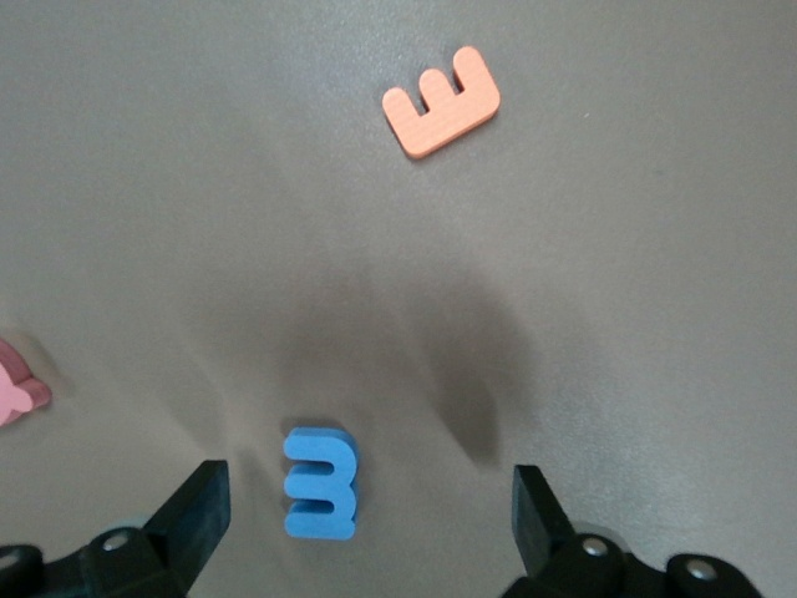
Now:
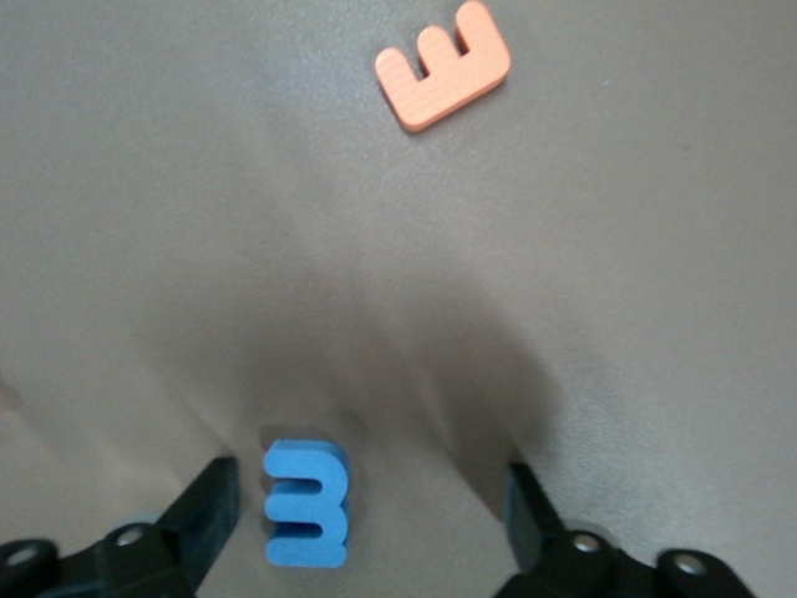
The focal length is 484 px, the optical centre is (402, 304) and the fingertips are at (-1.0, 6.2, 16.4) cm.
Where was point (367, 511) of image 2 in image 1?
[374, 491]
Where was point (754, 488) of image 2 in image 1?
[721, 478]
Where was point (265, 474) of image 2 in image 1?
[285, 456]
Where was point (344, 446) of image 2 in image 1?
[354, 433]
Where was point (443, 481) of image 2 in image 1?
[443, 465]
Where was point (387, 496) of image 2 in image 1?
[392, 478]
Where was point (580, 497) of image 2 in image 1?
[564, 483]
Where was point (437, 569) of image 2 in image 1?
[436, 545]
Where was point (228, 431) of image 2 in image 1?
[252, 419]
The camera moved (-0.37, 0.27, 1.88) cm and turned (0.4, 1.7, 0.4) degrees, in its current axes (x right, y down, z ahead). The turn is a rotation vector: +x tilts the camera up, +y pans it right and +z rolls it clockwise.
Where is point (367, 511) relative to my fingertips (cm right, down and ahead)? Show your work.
Match in image 1: (374, 491)
Lens distortion: small
Corrected for the turn = (374, 491) rotated by (-0.4, -1.7, -0.4) degrees = (361, 496)
Parallax in y = 496 - 511 = -15 px
Pixels from centre = 496 - 304 = 192 px
Depth = (focal length * move down - pixels from centre * move ahead) / parallax = (484 * 0.27 - 192 * 1.88) / (-15) = (130.68 - 360.96) / (-15) = -230.28 / (-15) = 15.4 cm
Right of the camera = (x - centre x) * depth / focal length = (367 - 402) * 15.4 / 484 = -1.1 cm
Down from the camera = (y - centre y) * depth / focal length = (511 - 304) * 15.4 / 484 = 6.6 cm
From the fingertips = (right, down, depth) - fingertips = (-1.1, 6.6, 15.4) - (-1.0, 6.2, 16.4) = (-0.1, 0.4, -1.0) cm
Is that point where the fingertips would close? yes
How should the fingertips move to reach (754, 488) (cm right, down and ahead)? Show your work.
Match in image 1: (721, 478)
Lens distortion: small
Corrected for the turn = (721, 478) rotated by (-0.4, -1.7, -0.4) degrees = (703, 476)
Parallax in x = 703 - 754 = -51 px
Pixels from centre = 703 - 402 = 301 px
Depth = (focal length * move right - pixels from centre * move ahead) / parallax = (484 * (-0.37) - 301 * 1.88) / (-51) = (-179.08 - 565.88) / (-51) = -744.96 / (-51) = 14.6 cm
Right of the camera = (x - centre x) * depth / focal length = (754 - 402) * 14.6 / 484 = 10.6 cm
Down from the camera = (y - centre y) * depth / focal length = (488 - 304) * 14.6 / 484 = 5.6 cm
From the fingertips = (right, down, depth) - fingertips = (10.6, 5.6, 14.6) - (-1.0, 6.2, 16.4) = (11.6, -0.6, -1.8) cm
Is that point where the fingertips would close? no
